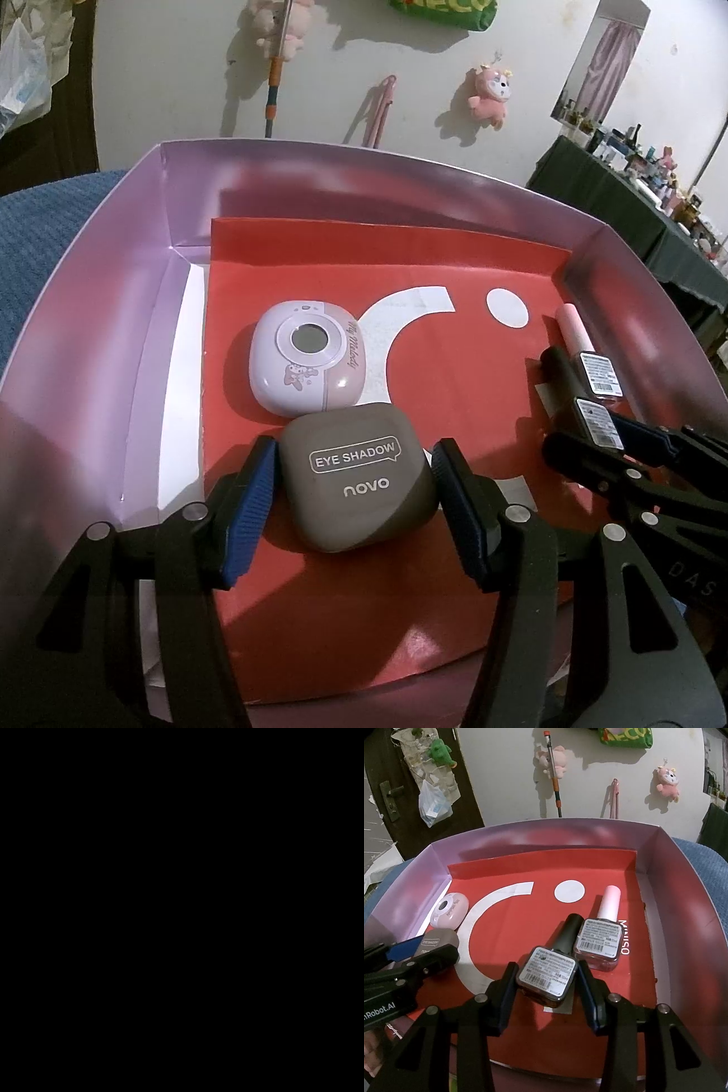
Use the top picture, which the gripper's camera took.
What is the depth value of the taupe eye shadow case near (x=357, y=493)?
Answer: 10 centimetres.
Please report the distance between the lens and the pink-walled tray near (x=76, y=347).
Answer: 8 centimetres.
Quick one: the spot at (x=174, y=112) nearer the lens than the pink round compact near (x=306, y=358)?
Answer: Nope.
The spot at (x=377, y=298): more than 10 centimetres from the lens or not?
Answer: Yep.
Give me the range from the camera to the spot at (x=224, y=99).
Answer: 85 centimetres.
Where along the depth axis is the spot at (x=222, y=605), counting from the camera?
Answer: 9 centimetres.
